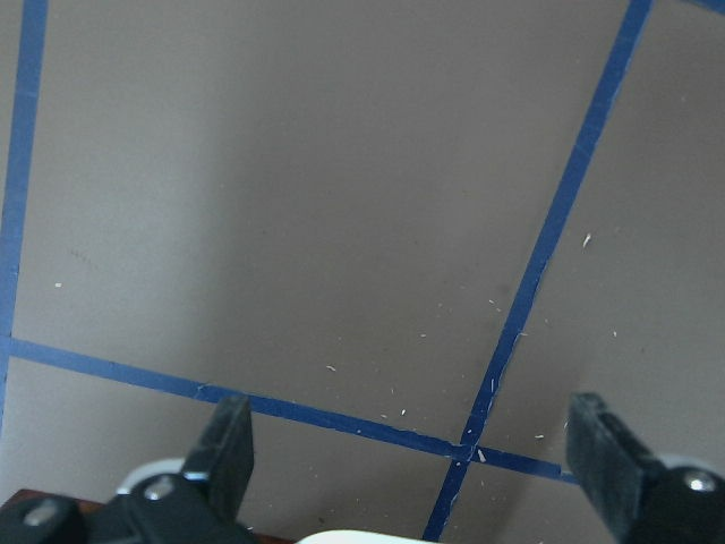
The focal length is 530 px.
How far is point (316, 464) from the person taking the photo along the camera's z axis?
10.97 inches

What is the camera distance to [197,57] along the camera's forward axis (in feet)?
0.734

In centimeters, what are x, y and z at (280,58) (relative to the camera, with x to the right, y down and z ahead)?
(-3.9, -9.0, 22.4)

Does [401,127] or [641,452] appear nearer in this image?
[641,452]

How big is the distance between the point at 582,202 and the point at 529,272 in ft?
0.132

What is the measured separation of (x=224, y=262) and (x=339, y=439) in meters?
0.108

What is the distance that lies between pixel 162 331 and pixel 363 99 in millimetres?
145

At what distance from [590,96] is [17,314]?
0.283 m

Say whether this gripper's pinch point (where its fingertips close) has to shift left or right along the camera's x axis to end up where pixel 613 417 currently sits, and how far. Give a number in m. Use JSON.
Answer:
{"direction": "right", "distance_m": 0.046}

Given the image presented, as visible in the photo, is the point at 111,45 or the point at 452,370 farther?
the point at 452,370

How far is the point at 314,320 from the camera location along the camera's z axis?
0.257 metres

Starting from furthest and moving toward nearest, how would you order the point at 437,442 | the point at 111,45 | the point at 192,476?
the point at 437,442, the point at 111,45, the point at 192,476

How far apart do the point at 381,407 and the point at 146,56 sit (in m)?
0.195

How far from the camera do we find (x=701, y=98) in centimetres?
23.3

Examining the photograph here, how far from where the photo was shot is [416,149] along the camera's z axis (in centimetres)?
23.6

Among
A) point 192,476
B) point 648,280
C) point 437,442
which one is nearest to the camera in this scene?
point 192,476

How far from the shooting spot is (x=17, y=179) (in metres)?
0.235

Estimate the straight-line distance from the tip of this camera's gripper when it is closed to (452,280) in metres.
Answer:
0.104

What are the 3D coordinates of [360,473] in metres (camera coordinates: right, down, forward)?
(-0.006, 0.107, 0.281)

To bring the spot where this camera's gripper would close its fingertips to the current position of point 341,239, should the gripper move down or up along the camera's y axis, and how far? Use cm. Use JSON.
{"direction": "up", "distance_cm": 5.3}

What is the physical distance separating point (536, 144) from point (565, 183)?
2.3 cm

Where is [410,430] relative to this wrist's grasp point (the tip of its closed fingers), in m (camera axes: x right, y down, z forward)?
(0.009, 0.044, 0.115)

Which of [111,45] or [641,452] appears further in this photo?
[111,45]

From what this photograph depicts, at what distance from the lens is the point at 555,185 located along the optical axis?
24.2 centimetres

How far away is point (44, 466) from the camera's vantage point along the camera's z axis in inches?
10.85

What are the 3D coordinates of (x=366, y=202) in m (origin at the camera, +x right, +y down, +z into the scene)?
(-0.002, -0.031, 0.242)

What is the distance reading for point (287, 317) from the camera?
0.256m
